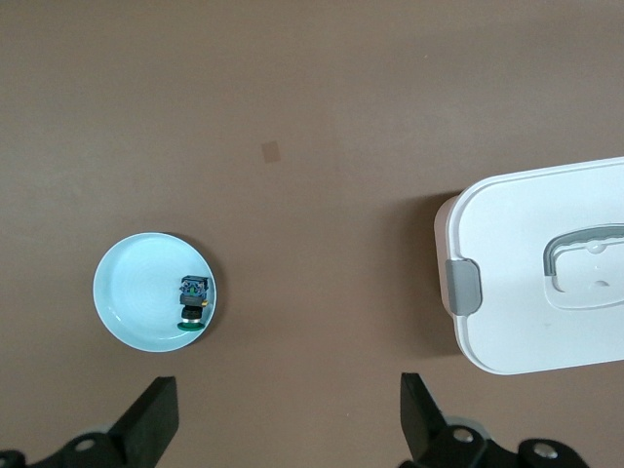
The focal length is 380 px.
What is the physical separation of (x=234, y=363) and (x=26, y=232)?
1.225 ft

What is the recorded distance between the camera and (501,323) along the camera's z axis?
43.5 centimetres

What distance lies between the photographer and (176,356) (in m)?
0.594

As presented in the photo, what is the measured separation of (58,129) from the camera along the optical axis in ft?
1.806

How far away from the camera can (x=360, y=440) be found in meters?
0.614

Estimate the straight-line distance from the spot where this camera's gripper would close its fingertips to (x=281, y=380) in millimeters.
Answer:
469

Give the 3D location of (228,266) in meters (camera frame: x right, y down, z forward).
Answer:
(-0.132, 0.044, 0.578)

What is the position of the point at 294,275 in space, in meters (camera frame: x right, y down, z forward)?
(-0.031, 0.057, 0.581)

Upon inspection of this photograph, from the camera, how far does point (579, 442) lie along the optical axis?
24.31 inches

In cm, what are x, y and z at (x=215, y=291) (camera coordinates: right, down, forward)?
(-14.8, 7.9, 56.3)

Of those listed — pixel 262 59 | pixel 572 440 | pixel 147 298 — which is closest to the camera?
pixel 262 59

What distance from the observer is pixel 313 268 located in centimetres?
58.0

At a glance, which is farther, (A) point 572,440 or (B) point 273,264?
(A) point 572,440

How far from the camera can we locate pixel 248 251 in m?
0.576

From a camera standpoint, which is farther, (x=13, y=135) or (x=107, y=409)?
(x=107, y=409)

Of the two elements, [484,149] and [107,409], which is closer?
[484,149]

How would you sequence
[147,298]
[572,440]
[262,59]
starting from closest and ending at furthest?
[262,59], [147,298], [572,440]

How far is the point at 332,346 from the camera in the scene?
23.44 inches

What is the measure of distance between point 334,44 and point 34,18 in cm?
42.7

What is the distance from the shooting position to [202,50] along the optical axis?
0.540 m

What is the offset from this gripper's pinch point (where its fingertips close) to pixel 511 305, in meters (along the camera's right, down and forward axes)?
(0.236, 0.016, 0.268)

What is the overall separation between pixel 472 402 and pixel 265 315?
0.363 metres

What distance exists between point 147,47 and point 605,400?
89.6 centimetres

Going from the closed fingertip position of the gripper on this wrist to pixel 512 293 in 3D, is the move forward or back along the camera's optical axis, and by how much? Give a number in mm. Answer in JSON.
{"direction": "forward", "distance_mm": 267}

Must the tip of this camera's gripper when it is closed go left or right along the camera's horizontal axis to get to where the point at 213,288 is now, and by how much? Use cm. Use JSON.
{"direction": "left", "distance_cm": 14.4}

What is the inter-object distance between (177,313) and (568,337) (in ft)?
1.732

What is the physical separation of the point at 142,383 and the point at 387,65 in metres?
0.617
